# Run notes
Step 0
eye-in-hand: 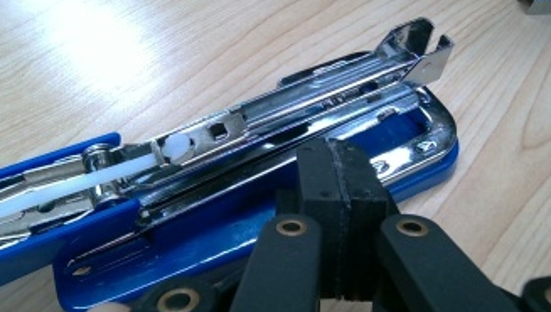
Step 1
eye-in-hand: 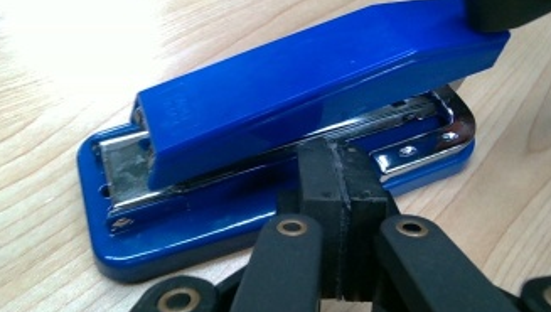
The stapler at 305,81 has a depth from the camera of 94 mm.
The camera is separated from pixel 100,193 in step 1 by 106 mm.
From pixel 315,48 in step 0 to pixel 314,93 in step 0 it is 67 mm.
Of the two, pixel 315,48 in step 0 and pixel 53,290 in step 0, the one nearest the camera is pixel 53,290 in step 0.
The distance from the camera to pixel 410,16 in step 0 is 182 mm.
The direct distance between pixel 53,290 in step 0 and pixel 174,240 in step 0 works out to 40 mm.
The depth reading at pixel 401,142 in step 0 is 119 mm.
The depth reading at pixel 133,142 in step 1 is 108 mm.
